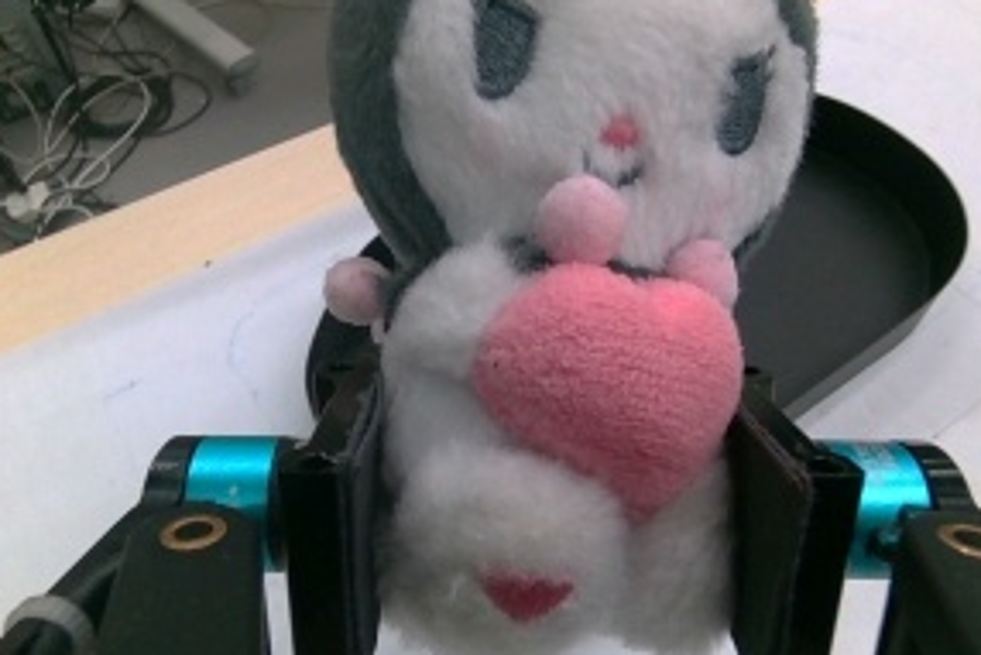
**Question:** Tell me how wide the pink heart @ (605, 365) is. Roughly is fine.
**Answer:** For the pink heart @ (605, 365), the width is 2 cm.

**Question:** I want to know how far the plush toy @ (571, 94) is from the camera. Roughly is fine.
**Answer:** Measured from the camera, the plush toy @ (571, 94) is 7 cm away.

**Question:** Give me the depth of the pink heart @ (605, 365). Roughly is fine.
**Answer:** The camera is separated from the pink heart @ (605, 365) by 6 cm.

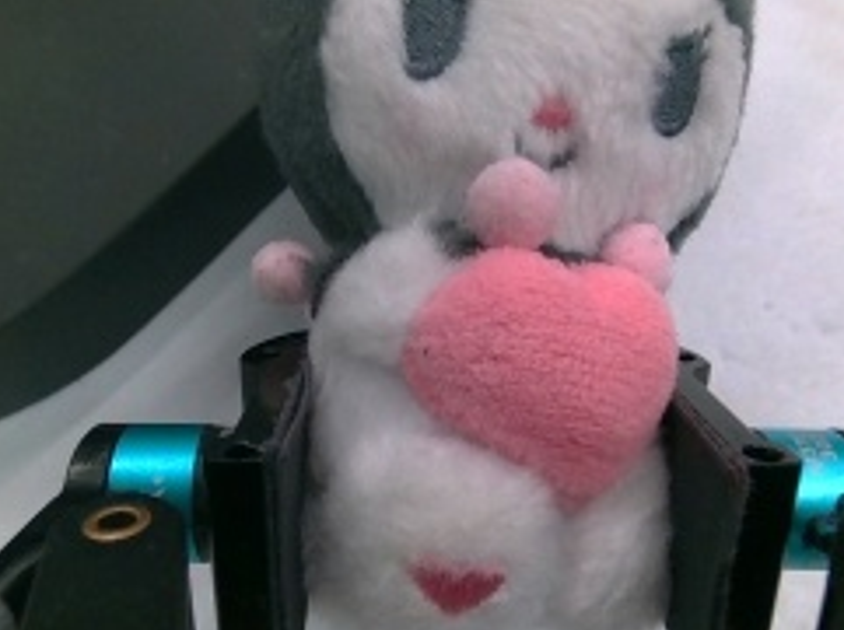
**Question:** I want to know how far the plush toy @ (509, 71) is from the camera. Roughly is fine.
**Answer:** Measured from the camera, the plush toy @ (509, 71) is 7 cm away.

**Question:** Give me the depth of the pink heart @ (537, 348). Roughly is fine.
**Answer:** The camera is separated from the pink heart @ (537, 348) by 6 cm.

